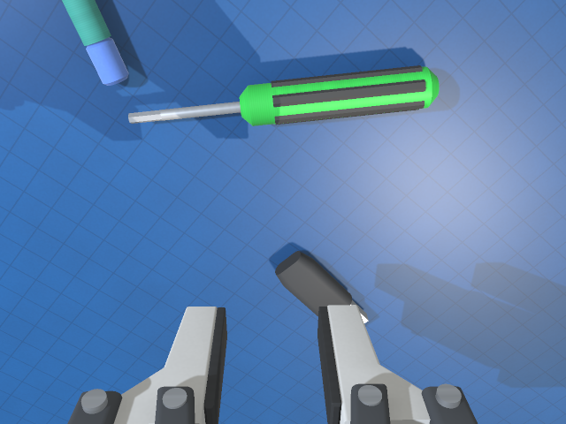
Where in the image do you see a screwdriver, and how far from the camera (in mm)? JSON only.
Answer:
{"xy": [319, 98], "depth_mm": 149}

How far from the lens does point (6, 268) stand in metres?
0.188

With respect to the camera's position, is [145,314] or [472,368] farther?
[472,368]

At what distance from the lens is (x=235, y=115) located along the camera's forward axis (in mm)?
164

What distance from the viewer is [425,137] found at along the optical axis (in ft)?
0.558

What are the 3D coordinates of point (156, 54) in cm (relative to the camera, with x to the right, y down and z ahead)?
(-3.8, -4.8, 15.4)

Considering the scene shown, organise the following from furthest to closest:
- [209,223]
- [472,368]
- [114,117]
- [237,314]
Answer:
[472,368] → [237,314] → [209,223] → [114,117]

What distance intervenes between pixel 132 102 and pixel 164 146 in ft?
0.056

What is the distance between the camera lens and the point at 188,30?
0.151 metres

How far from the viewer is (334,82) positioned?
0.492 ft

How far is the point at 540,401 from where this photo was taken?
0.236 meters

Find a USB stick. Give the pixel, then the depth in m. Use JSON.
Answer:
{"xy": [312, 283], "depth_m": 0.188}

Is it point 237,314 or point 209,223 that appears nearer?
point 209,223

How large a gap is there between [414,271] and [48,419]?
17.4 cm

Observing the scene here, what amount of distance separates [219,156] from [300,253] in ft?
0.151

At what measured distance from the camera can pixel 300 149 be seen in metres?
0.170

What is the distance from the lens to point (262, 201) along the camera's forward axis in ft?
0.588

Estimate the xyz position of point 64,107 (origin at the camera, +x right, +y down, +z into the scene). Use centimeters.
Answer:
(-6.9, -3.3, 16.0)

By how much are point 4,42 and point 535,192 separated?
18.1cm
